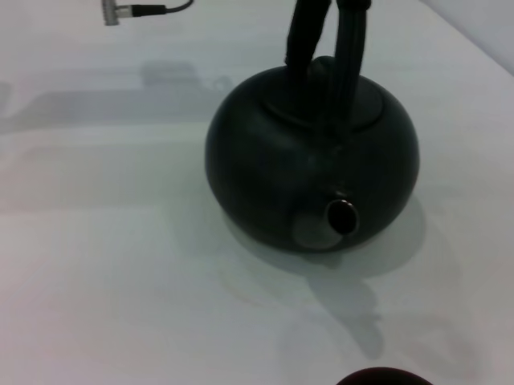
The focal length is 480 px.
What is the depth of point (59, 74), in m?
0.454
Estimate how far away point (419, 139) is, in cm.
41.8
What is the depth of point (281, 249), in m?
0.310
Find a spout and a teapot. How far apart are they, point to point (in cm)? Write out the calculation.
Spout: at (316, 232), depth ≈ 23.6 cm
Teapot: at (313, 152), depth ≈ 25.2 cm
Difference in the image plane ≈ 4.0 cm
Depth difference = 25.2 - 23.6 = 1.6 cm
Total distance = sqrt(difference in the image plane^2 + depth difference^2) = sqrt(4.0^2 + 1.6^2) = 4.3 cm
